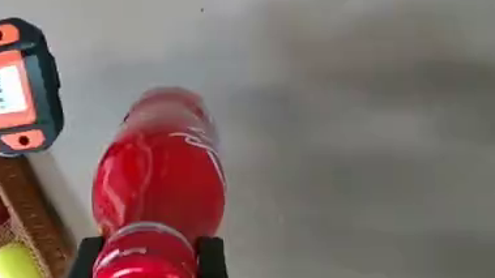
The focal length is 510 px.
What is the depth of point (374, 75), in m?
0.395
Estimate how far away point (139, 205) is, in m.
0.157
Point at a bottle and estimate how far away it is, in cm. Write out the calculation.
Position in the image: (159, 180)
Edge pixels: (96, 221), (216, 227)
Size in pixels = √((216 − 96)² + (227 − 221)²) = 120 px
True size ≈ 4.0 cm
Distance = focal length × true size ÷ size in pixels = 510 × 4.0 ÷ 120 = 17.0 cm
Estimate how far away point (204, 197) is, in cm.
17.0
